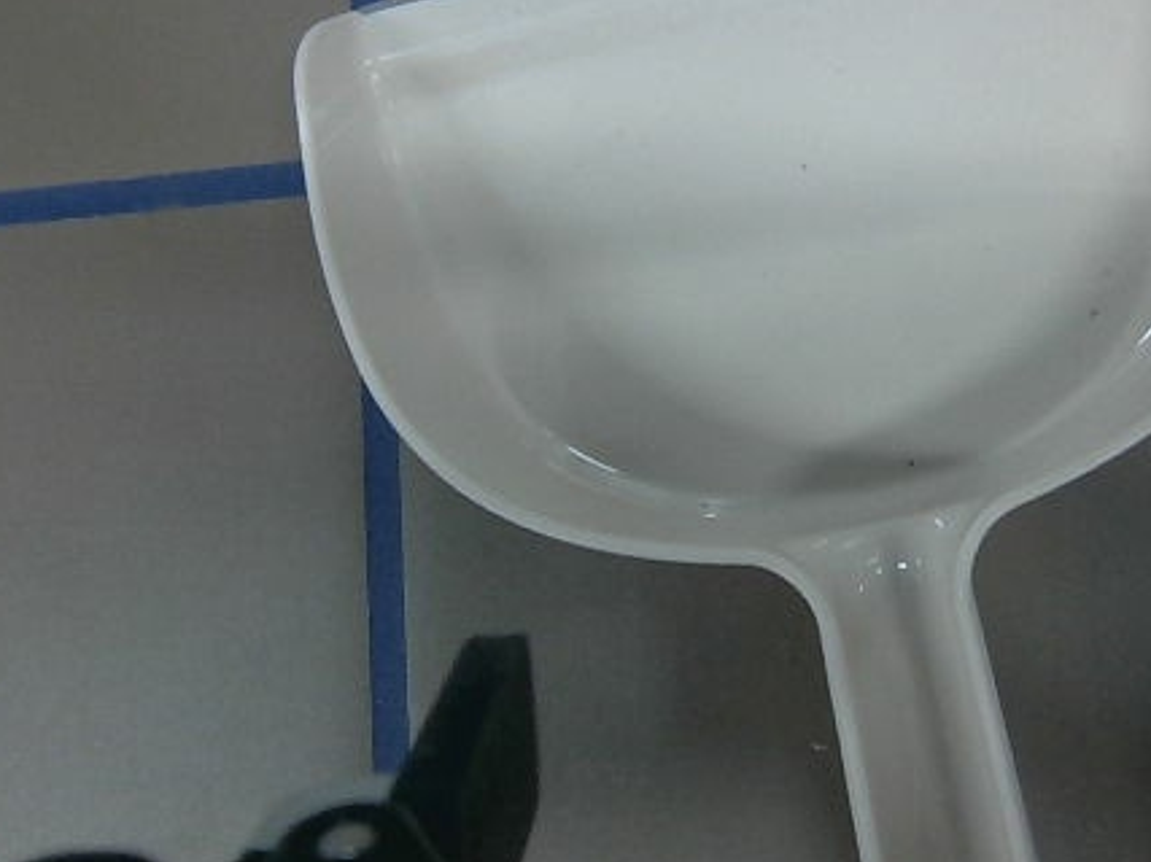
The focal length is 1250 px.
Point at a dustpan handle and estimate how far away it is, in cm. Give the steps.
Position in the image: (942, 833)
Endpoints: (853, 810), (1014, 780)
Size in pixels = √((1014 − 853)² + (810 − 780)²) = 164 px
True size ≈ 3.1 cm
Depth = focal length × true size ÷ size in pixels = 1250 × 3.1 ÷ 164 = 23.6 cm
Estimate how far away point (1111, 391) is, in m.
0.272
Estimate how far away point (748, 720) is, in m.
0.302
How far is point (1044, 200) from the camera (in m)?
0.286
